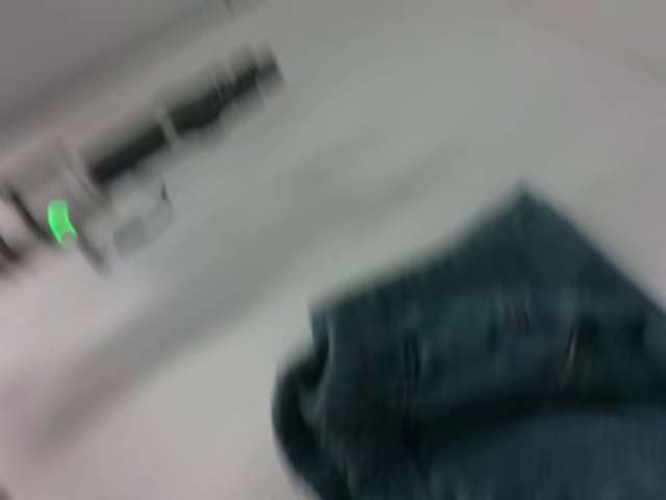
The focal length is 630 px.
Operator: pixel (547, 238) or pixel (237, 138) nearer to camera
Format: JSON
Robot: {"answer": "pixel (547, 238)"}
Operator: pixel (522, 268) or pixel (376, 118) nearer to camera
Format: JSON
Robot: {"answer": "pixel (522, 268)"}
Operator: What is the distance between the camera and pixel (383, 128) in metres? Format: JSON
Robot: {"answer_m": 0.518}
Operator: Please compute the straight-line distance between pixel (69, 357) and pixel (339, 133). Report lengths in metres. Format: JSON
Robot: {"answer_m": 0.274}
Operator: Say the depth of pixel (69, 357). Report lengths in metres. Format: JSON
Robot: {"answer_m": 0.470}
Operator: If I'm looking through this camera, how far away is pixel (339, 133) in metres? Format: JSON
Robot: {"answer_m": 0.529}
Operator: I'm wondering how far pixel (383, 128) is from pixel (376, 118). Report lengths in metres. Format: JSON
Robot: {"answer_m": 0.015}
